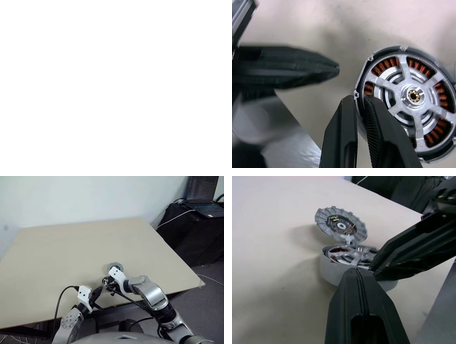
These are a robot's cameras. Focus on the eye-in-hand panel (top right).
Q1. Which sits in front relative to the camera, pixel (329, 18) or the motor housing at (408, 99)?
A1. the motor housing at (408, 99)

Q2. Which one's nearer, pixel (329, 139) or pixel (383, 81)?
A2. pixel (329, 139)

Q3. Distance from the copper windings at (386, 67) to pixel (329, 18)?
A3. approximately 115 millimetres

